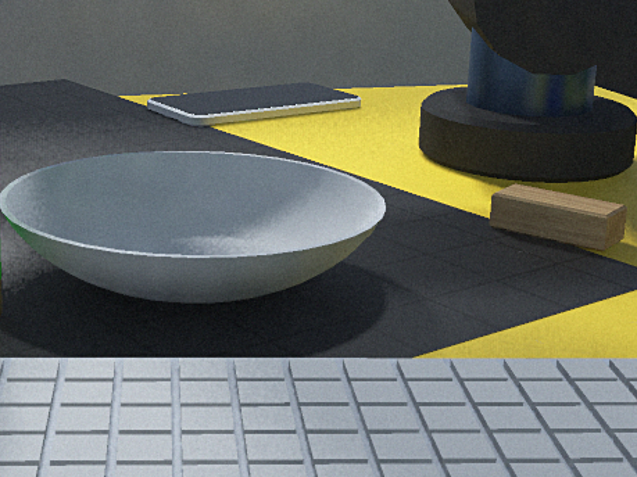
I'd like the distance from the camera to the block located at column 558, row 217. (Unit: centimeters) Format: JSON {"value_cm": 62.3}
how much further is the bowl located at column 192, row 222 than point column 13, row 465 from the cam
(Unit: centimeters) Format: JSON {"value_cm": 25.8}
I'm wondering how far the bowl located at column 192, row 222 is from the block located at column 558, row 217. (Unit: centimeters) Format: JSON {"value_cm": 18.3}
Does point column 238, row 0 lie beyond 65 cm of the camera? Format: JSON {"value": true}
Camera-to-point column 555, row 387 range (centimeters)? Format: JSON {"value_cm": 41.6}
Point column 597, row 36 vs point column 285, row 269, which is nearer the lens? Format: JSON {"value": "point column 285, row 269"}
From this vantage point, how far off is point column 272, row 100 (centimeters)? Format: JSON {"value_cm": 90.5}
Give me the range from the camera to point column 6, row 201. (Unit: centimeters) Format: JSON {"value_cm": 52.7}
